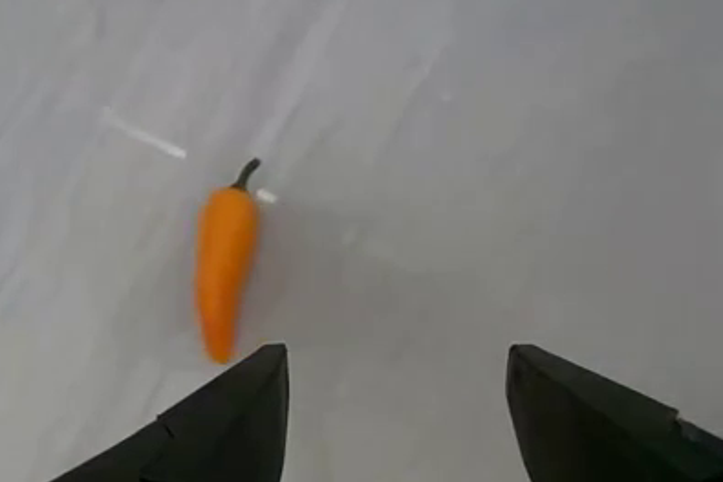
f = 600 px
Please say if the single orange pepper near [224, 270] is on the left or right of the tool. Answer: Left
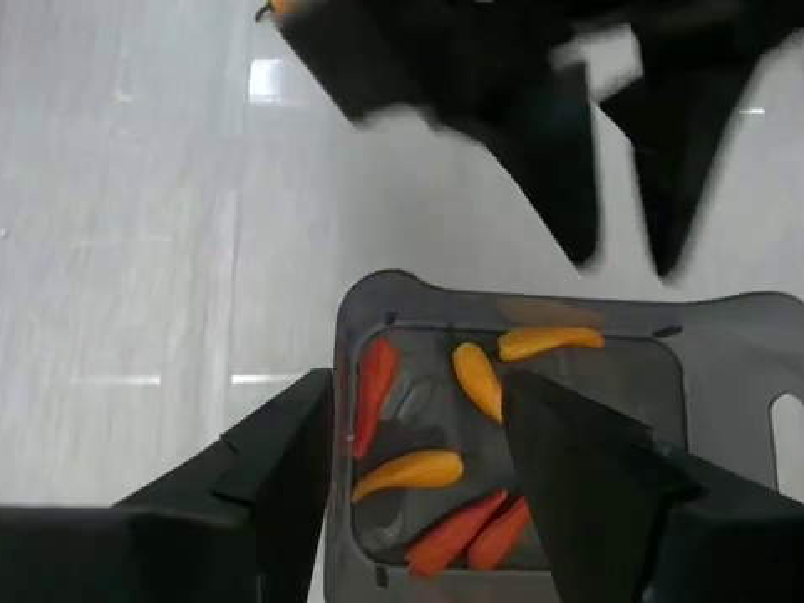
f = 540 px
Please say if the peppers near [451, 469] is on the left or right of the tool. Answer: Right
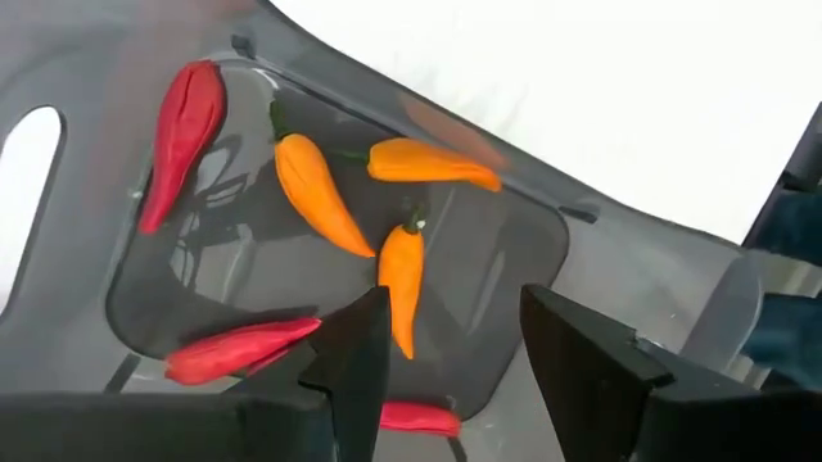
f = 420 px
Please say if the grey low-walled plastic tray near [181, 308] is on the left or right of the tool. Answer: Left
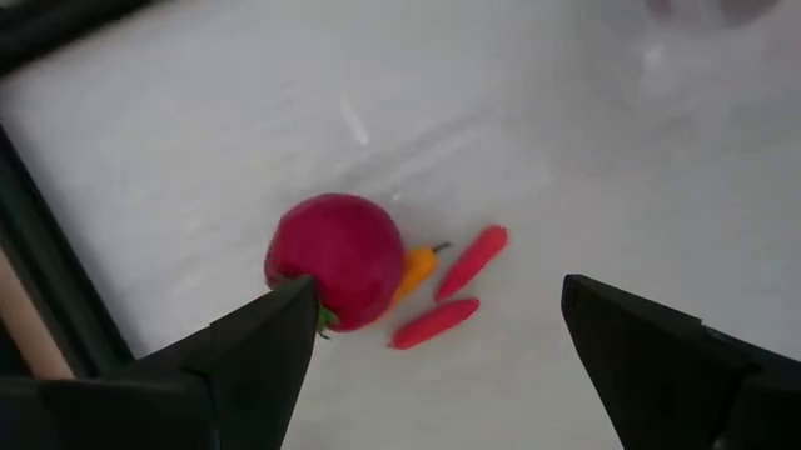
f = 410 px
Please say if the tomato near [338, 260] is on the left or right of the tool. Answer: Left
